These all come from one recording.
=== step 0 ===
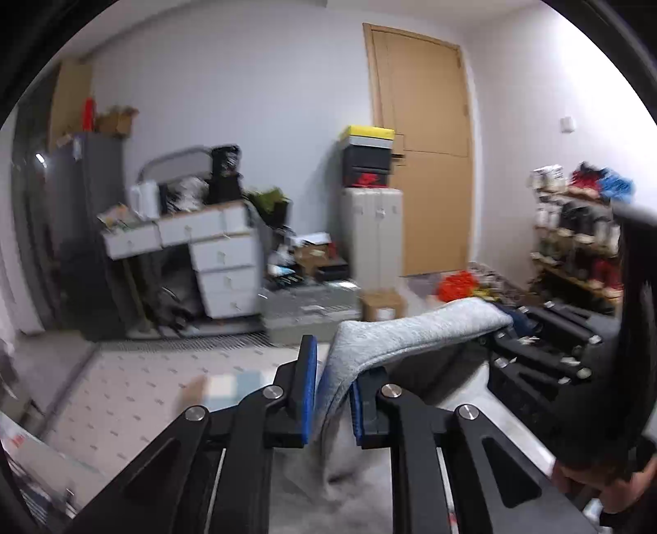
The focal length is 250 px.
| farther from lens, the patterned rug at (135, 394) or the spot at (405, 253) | spot at (405, 253) |
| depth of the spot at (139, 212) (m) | 1.12 |
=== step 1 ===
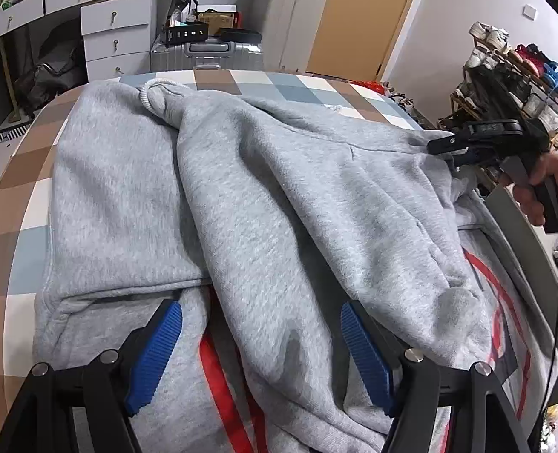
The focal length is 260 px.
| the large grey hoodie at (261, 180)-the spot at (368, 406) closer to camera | spot at (368, 406) |
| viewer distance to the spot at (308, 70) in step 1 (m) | 1.71 |
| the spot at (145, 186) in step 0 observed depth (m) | 1.05 |
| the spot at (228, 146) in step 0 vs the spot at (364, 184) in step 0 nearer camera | spot at (228, 146) in step 0 |
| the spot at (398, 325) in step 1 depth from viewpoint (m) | 0.14 |
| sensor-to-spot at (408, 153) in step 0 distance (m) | 1.64 |
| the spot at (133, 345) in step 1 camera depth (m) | 0.07 |
